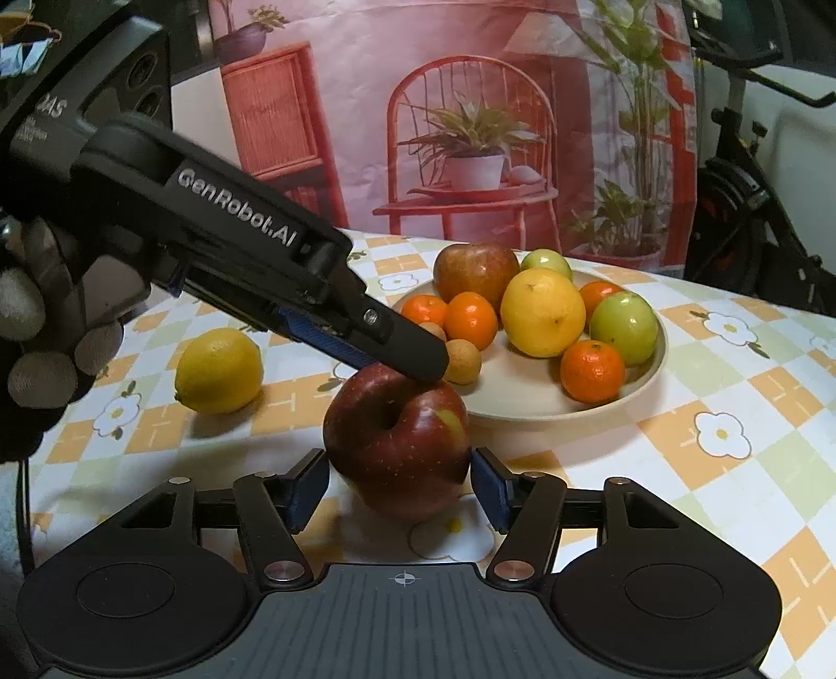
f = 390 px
Question: Which object, the tabletop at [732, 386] or the dark red apple, has more distance to the camera?
Answer: The tabletop.

Question: How much is the width of the dark red apple?
Answer: About 5.3 cm.

Question: The lemon — depth?
Answer: About 22.5 cm.

